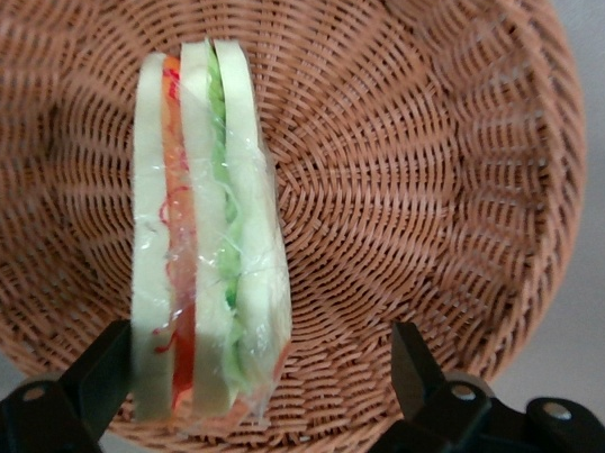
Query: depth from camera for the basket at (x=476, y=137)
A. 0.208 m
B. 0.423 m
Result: A
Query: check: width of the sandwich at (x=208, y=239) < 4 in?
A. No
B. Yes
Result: B
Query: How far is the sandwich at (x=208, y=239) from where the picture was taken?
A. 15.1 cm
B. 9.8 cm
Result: A
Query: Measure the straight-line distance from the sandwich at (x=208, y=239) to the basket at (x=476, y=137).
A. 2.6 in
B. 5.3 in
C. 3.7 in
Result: B
